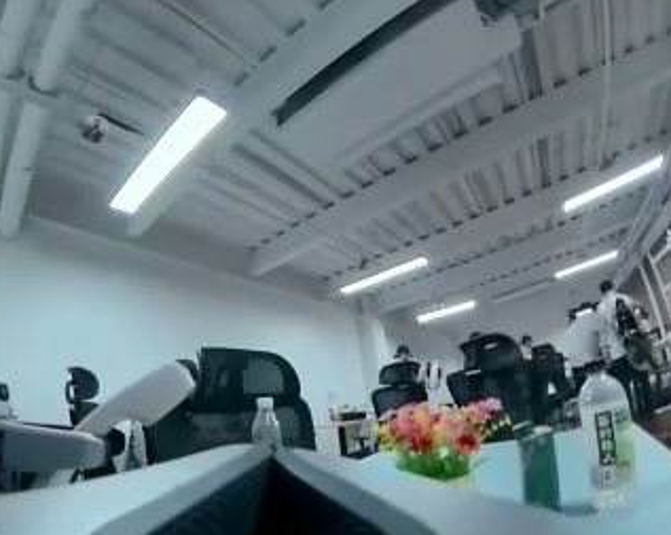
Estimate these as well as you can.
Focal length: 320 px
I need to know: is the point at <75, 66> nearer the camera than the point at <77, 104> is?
yes

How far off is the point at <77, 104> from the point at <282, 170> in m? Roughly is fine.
1.7 meters

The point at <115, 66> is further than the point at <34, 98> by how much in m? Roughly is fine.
0.5 meters

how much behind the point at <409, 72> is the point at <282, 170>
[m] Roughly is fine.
1.0 meters

